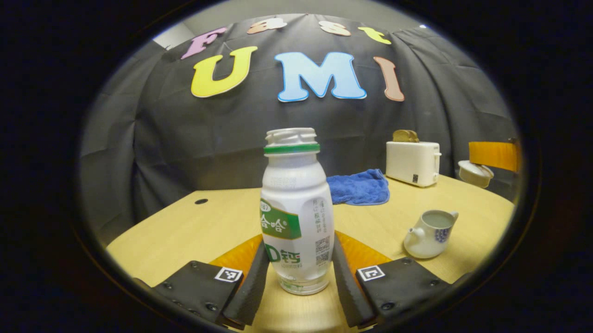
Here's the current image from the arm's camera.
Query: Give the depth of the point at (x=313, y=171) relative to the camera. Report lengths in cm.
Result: 9.3
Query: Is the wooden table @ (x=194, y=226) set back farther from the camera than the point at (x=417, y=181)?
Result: no
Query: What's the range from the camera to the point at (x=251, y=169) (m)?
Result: 0.573
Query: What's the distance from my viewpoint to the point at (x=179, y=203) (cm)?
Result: 45.2
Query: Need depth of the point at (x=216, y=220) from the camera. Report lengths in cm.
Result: 33.8
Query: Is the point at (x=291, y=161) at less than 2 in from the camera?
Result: no
